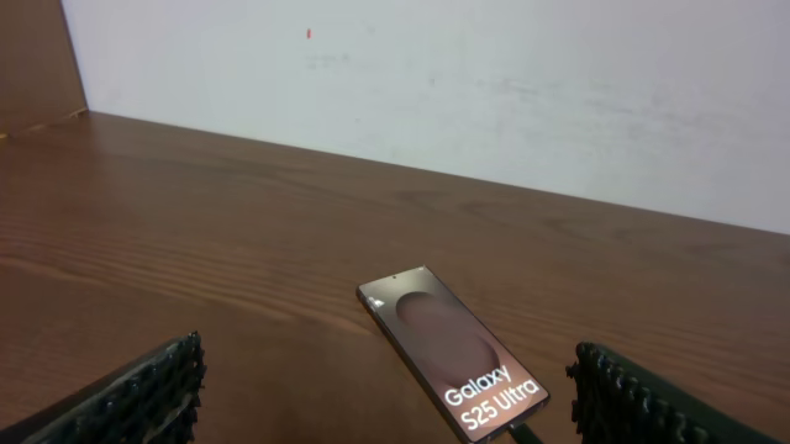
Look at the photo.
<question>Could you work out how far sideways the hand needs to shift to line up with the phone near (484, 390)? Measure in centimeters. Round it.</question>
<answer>I'd say 6 cm to the right.</answer>
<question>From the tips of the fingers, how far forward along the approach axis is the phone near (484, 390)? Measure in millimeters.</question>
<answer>131 mm along the approach axis.</answer>
